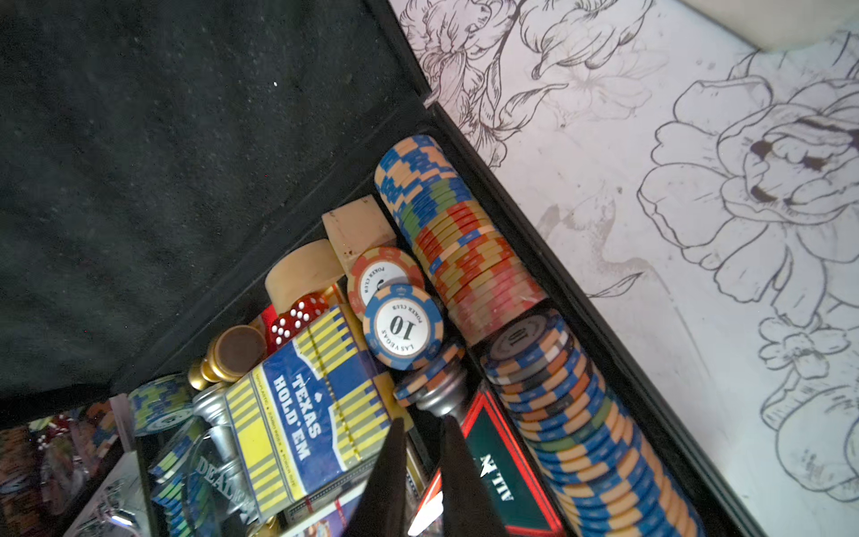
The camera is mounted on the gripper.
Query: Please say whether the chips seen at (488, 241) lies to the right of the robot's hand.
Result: Yes.
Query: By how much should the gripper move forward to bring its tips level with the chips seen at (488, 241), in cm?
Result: 5.6
